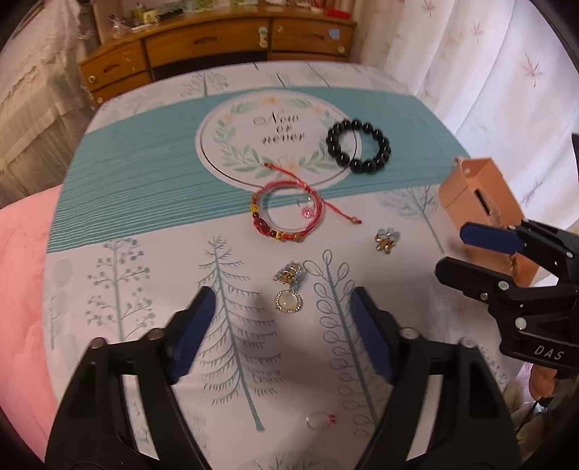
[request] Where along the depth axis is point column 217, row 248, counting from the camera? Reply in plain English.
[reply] Point column 217, row 248 is at a depth of 18.0 centimetres.
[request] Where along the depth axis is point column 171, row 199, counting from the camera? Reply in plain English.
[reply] Point column 171, row 199 is at a depth of 20.0 centimetres.
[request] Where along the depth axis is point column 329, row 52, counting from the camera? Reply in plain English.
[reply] Point column 329, row 52 is at a depth of 71.1 centimetres.
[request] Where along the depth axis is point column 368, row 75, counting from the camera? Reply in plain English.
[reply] Point column 368, row 75 is at a depth of 38.2 centimetres.
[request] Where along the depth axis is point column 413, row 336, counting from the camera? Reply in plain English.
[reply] Point column 413, row 336 is at a depth of 6.8 centimetres.
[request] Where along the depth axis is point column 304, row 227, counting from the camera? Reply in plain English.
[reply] Point column 304, row 227 is at a depth of 19.4 centimetres.
